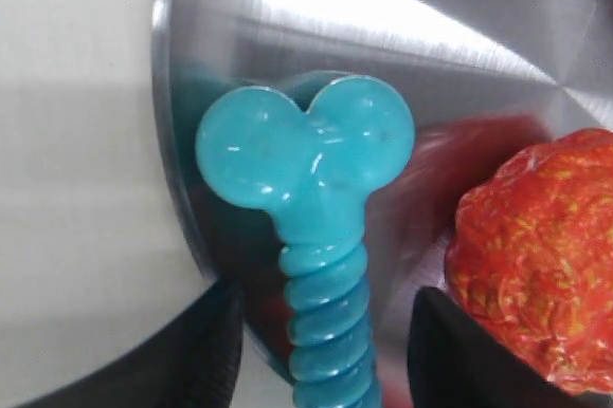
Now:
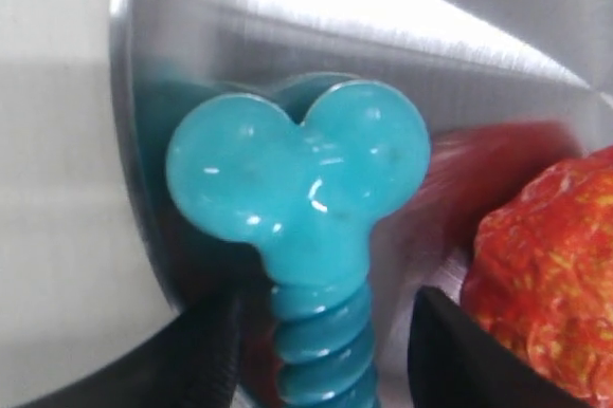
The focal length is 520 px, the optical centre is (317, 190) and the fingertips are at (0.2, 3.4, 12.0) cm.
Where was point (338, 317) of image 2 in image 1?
[337, 271]
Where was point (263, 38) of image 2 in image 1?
[274, 42]
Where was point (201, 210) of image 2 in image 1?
[224, 182]
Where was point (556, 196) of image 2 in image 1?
[522, 173]
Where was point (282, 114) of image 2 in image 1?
[290, 102]
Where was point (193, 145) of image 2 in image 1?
[217, 127]
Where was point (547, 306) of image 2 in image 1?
[514, 262]
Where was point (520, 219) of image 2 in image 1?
[492, 193]
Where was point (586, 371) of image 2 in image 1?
[546, 316]
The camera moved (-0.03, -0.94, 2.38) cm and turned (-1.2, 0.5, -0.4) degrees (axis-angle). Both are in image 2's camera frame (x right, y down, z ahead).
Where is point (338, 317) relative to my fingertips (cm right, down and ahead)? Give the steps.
Match in image 1: (337, 271)
Lens distortion: small
Without the rotation = (337, 271) rotated by (1.2, -0.5, 0.4) degrees = (332, 260)
Parallax in y = 260 - 317 = -57 px
Pixels from centre = 260 - 190 = 70 px
Depth = (focal length * move down - pixels from centre * move ahead) / parallax = (520 * (-0.94) - 70 * 2.38) / (-57) = (-488.8 - 166.6) / (-57) = -655.4 / (-57) = 11.5 cm
Right of the camera = (x - centre x) * depth / focal length = (338 - 317) * 11.5 / 520 = 0.5 cm
Down from the camera = (y - centre y) * depth / focal length = (317 - 190) * 11.5 / 520 = 2.8 cm
Offset = (right, down, depth) - fingertips = (0.5, 2.8, 11.5) - (0.2, 3.4, 12.0) = (0.3, -0.6, -0.5) cm
Between the fingers? yes
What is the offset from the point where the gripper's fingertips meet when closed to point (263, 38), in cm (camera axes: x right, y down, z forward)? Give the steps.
Match in image 1: (274, 42)
Lens distortion: small
Without the rotation = (274, 42) rotated by (1.2, -0.5, 0.4) degrees = (270, 30)
Parallax in y = 30 - 38 = -8 px, too small to triangulate
Depth ~ 12.4 cm
Right of the camera = (x - centre x) * depth / focal length = (263 - 317) * 12.4 / 520 = -1.3 cm
Down from the camera = (y - centre y) * depth / focal length = (38 - 190) * 12.4 / 520 = -3.6 cm
Offset = (right, down, depth) - fingertips = (-1.3, -3.6, 12.4) - (0.2, 3.4, 12.0) = (-1.5, -7.0, 0.4) cm
Between the fingers? no
